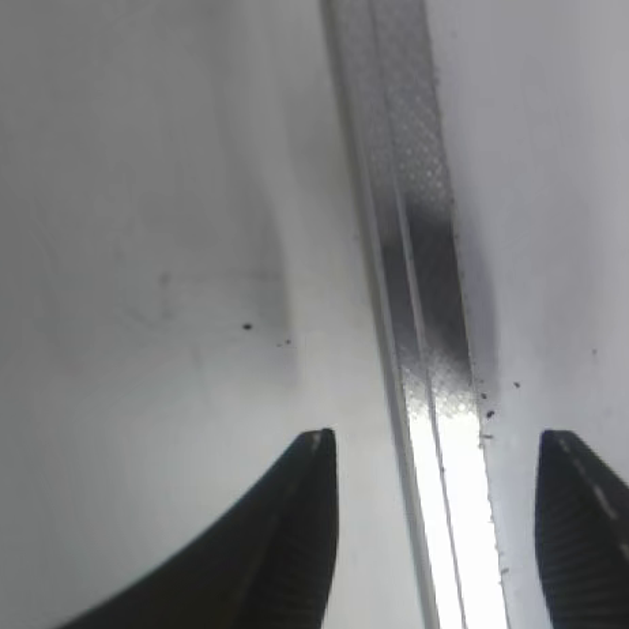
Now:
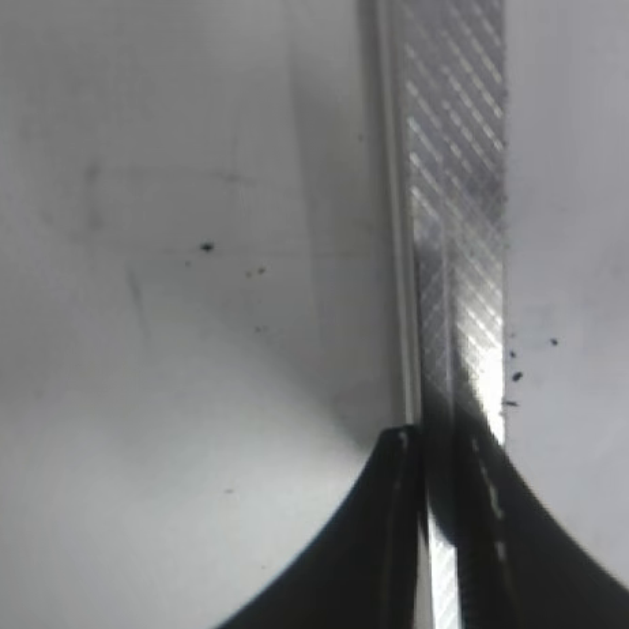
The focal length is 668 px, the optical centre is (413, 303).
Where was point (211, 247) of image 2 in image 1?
[250, 326]
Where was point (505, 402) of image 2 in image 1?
[482, 435]
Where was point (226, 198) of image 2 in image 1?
[256, 289]
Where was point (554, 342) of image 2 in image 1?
[517, 384]
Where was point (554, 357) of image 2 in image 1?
[519, 396]
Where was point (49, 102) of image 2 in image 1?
[133, 234]
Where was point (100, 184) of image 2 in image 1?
[168, 287]
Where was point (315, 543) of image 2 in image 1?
on the gripper
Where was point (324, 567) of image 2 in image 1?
on the gripper
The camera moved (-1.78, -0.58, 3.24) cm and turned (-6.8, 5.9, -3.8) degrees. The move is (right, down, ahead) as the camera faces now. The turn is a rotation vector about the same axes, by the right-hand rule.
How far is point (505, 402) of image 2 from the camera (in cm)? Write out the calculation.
Same point in image 1: (482, 435)
Lens distortion: small
Without the rotation = (482, 435) rotated by (6.8, -5.9, 3.8) degrees = (406, 356)
Disparity in x = 406 − 505 = -99 px
Pixels from centre = 406 − 413 = -7 px
Depth = (focal length × move right − pixels from centre × move ahead) ÷ disparity = (668 × (-1.78) − (-7) × 3.24) ÷ (-99) = (-1189.04 − (-22.68)) ÷ (-99) = -1166.36 ÷ (-99) = 11.8 cm
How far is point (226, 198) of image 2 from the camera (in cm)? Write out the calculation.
Same point in image 1: (256, 289)
Lens distortion: small
Without the rotation = (256, 289) rotated by (6.8, -5.9, 3.8) degrees = (183, 194)
Disparity in x = 183 − 226 = -43 px
Pixels from centre = 183 − 413 = -230 px
Depth = (focal length × move right − pixels from centre × move ahead) ÷ disparity = (668 × (-1.78) − (-230) × 3.24) ÷ (-43) = (-1189.04 − (-745.2)) ÷ (-43) = -443.84 ÷ (-43) = 10.3 cm
